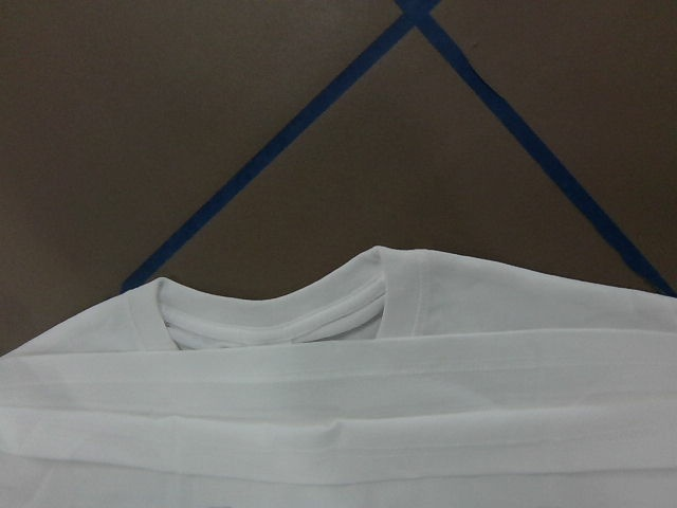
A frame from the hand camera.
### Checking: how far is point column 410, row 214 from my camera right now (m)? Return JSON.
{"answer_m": 0.293}

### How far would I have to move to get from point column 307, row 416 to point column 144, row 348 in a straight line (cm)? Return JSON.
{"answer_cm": 11.6}

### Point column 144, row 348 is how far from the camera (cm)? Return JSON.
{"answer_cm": 32.1}

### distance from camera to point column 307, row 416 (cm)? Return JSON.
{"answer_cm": 30.5}

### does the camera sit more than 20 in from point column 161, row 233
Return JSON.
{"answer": false}

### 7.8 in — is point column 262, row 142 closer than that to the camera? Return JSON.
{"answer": false}

